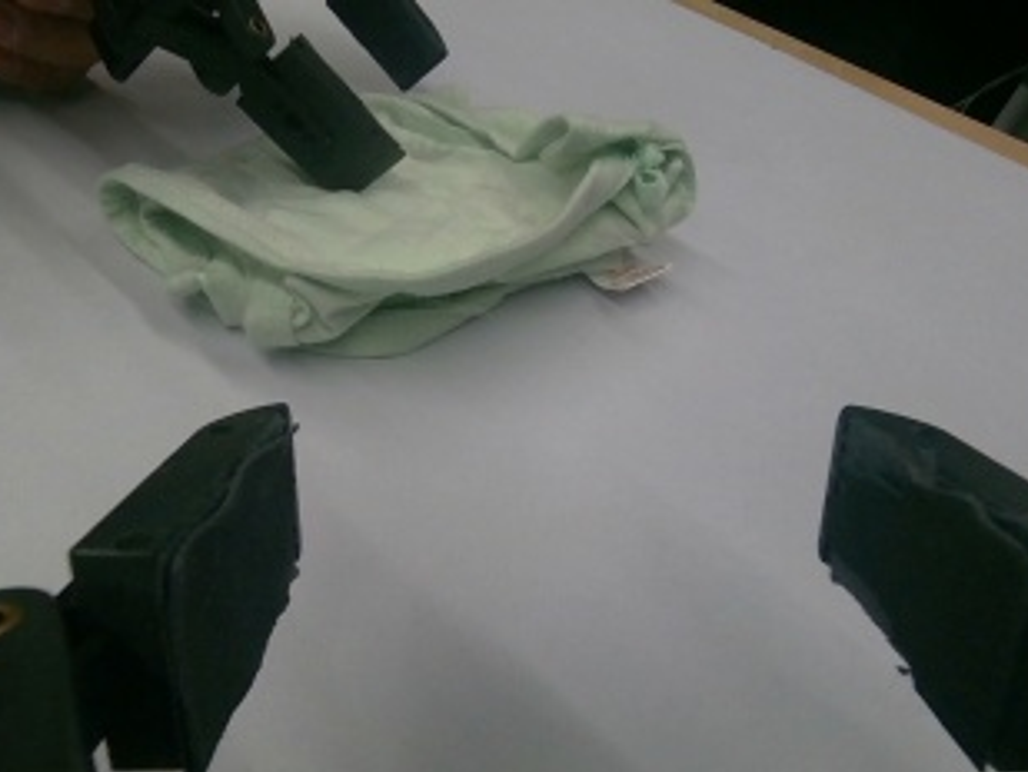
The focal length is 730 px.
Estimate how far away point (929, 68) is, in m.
1.47
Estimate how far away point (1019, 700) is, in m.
0.07
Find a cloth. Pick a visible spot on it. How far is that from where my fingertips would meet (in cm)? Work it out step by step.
Where the fingertips would meet: at (555, 441), depth ≈ 11.2 cm
Cloth: at (427, 234), depth ≈ 18.8 cm
Forward = object depth - fingertip depth = 18.8 - 11.2 = 7.6 cm
Right of the fingertips ≈ -2.7 cm
Down from the fingertips ≈ -4.9 cm
Total distance = sqrt(forward^2 + right^2 + down^2) = sqrt(7.6^2 + (-2.7)^2 + (-4.9)^2) = 9.4 cm
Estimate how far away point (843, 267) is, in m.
0.25
